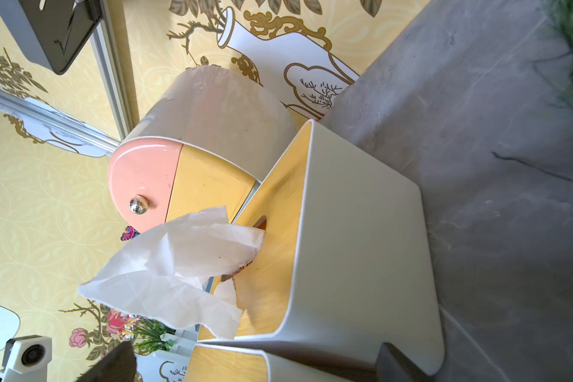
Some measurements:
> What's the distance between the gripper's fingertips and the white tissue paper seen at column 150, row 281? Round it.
Approx. 7 centimetres
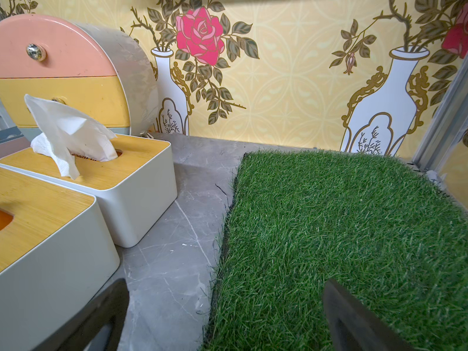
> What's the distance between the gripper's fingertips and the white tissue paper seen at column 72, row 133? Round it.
Approx. 23 centimetres
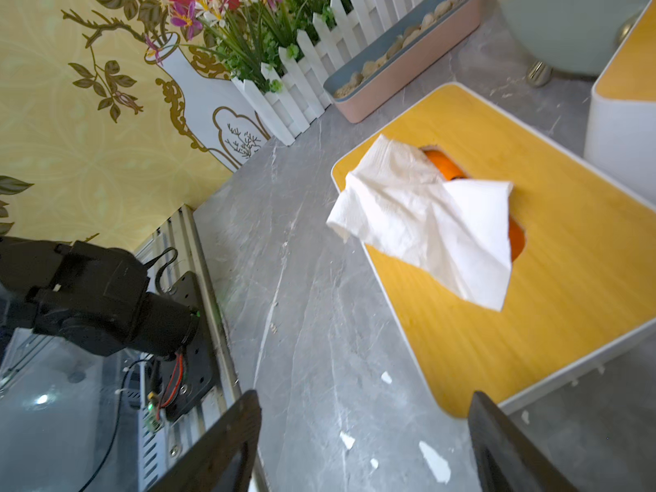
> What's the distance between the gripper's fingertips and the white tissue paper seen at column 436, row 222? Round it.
Approx. 10 centimetres
